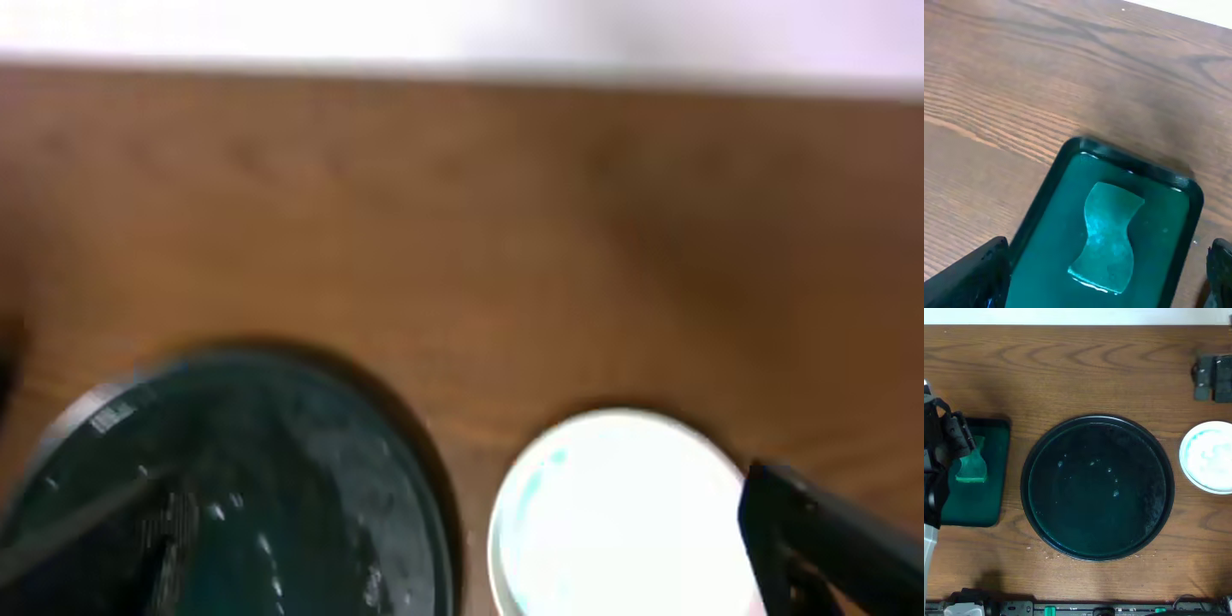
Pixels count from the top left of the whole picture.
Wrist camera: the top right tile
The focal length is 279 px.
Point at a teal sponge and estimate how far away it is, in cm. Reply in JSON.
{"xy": [1107, 231], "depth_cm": 32.7}
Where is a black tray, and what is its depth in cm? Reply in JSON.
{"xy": [1165, 224], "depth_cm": 35.6}
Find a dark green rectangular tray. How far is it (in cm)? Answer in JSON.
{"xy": [1184, 190], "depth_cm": 36.5}
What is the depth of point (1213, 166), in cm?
39.0
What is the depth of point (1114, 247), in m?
0.32
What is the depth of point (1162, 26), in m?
0.49
